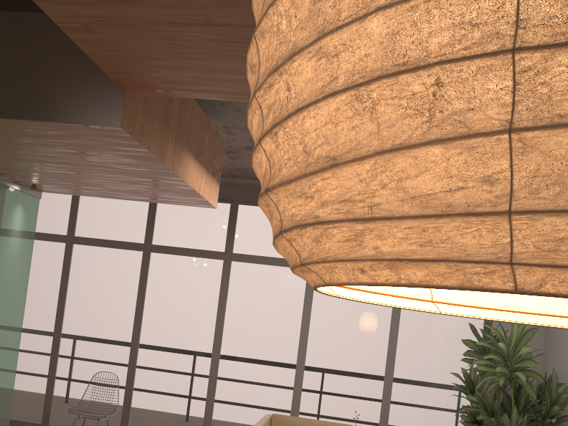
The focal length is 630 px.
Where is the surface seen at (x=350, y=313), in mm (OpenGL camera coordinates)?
(769, -1158, -7287)

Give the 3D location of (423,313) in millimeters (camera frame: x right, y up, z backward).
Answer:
(1589, -1139, -7188)

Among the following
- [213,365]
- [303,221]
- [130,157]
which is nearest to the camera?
[303,221]

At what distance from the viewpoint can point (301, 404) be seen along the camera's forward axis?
7157mm

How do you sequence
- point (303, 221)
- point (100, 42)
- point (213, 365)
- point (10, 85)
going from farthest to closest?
point (213, 365)
point (10, 85)
point (100, 42)
point (303, 221)

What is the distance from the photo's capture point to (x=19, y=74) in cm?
339

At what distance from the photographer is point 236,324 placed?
292 inches

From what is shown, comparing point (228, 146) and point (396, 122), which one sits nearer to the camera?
point (396, 122)

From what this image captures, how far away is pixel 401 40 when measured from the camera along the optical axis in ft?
0.83

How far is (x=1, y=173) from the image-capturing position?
16.1 ft

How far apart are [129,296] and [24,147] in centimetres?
397

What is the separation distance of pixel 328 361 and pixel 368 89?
719 centimetres

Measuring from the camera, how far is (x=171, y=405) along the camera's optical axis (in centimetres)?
734

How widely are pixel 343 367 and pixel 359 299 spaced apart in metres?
6.95

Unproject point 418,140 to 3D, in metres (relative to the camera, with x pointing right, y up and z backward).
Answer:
(0.05, 0.03, -0.25)

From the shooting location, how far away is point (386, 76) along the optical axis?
25 centimetres

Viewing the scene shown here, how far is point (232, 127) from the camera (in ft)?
18.8

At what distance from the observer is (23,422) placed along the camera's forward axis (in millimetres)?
7510

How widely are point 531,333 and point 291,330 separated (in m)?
2.79

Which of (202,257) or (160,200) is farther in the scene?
(202,257)

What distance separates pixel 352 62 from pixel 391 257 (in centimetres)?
8

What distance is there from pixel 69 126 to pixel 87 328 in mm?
4846

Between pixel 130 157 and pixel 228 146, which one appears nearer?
pixel 130 157
